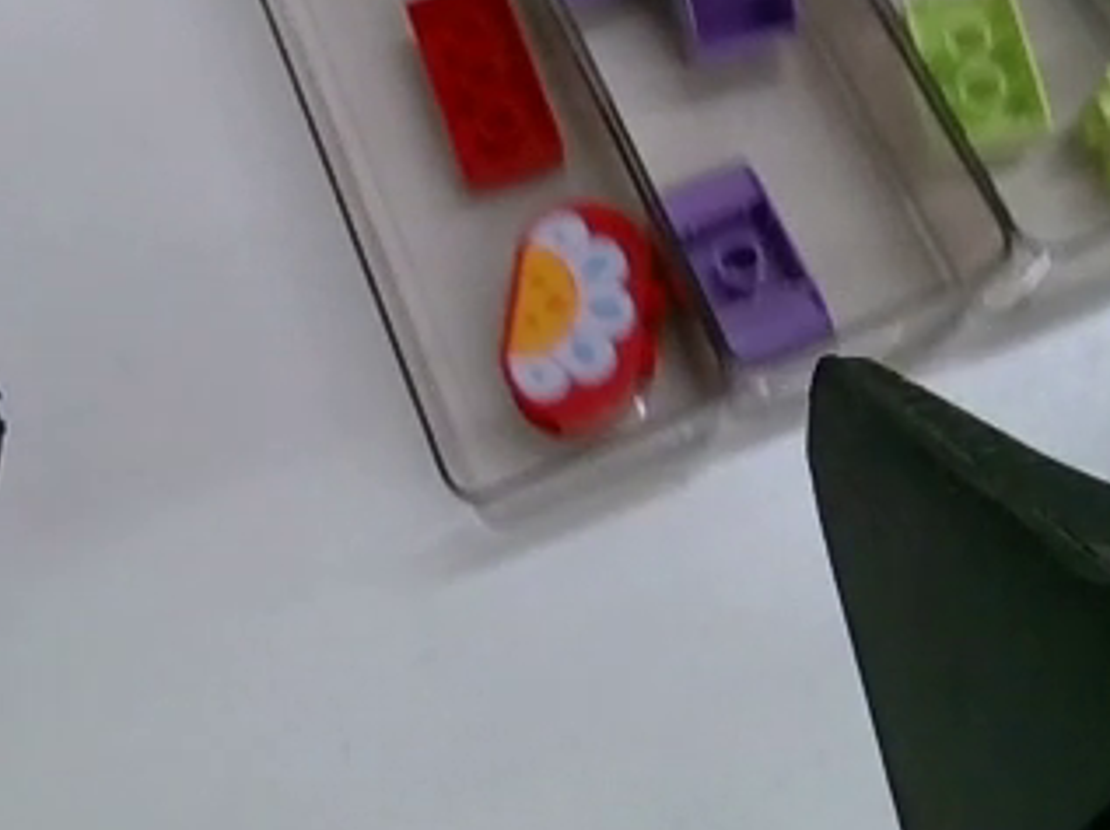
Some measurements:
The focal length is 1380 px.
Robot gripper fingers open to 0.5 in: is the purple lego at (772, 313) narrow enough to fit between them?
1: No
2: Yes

1

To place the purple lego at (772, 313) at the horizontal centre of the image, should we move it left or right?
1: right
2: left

2

